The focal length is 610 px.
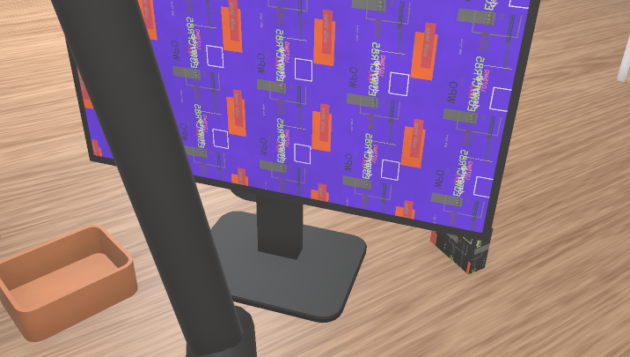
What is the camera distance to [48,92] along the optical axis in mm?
1256

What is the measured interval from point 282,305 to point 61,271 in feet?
0.968

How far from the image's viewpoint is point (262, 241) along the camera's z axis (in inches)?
31.96

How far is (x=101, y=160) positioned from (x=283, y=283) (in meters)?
0.293

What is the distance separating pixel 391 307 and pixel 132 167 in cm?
43.8

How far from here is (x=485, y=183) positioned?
0.652m

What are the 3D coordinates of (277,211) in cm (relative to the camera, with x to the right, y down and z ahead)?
(-4.8, 4.2, 77.6)

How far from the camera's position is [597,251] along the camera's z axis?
85.1cm

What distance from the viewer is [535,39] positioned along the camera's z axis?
5.274 feet

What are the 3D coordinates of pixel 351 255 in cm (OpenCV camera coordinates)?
(4.9, 10.3, 82.0)

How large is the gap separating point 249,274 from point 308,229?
12.2 cm

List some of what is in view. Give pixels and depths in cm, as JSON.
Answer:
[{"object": "tray", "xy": [62, 275], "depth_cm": 78.7}, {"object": "monitor", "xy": [336, 101], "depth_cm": 65.8}]

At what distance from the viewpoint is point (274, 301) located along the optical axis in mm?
744

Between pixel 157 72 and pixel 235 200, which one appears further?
pixel 235 200

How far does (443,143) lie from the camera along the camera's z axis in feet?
2.111

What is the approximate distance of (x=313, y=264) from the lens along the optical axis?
803 millimetres
